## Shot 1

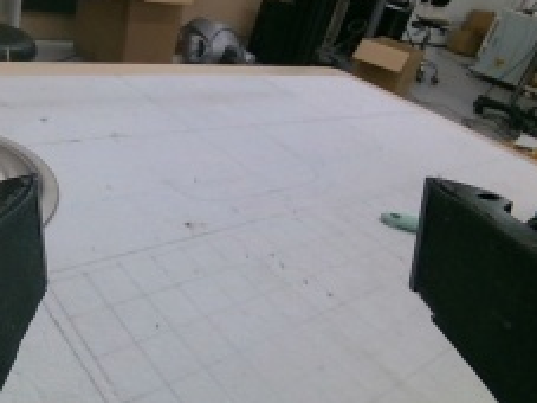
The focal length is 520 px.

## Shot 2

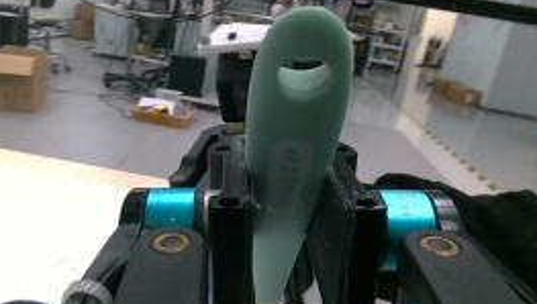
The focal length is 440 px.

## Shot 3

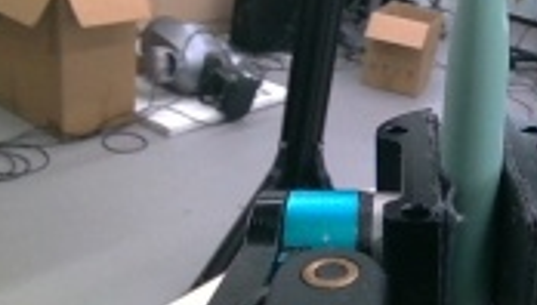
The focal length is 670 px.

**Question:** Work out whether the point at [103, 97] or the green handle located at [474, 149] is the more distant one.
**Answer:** The point at [103, 97].

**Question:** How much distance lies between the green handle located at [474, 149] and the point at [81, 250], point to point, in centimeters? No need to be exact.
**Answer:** About 177 centimeters.

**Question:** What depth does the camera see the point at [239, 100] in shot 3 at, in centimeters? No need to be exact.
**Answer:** About 257 centimeters.

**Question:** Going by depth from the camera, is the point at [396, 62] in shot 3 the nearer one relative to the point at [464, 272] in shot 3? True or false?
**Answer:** False.

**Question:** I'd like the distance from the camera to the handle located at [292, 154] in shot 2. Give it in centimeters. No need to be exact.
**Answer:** About 9 centimeters.

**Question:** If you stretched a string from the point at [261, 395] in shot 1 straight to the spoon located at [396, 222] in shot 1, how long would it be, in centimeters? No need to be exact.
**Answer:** About 21 centimeters.

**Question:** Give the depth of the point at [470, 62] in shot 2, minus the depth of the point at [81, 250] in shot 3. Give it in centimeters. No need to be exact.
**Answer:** 330 centimeters.

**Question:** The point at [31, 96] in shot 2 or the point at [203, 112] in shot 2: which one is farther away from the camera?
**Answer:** The point at [203, 112] in shot 2.

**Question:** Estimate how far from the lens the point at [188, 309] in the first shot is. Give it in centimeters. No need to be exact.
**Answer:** About 25 centimeters.

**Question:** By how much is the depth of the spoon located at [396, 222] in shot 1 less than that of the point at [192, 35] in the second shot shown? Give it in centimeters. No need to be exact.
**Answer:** 316 centimeters.

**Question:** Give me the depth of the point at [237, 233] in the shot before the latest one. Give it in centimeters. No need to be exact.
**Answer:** About 8 centimeters.

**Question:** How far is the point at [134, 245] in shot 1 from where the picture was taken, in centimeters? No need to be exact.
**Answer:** About 27 centimeters.

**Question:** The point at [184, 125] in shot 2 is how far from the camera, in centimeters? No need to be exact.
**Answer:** About 293 centimeters.

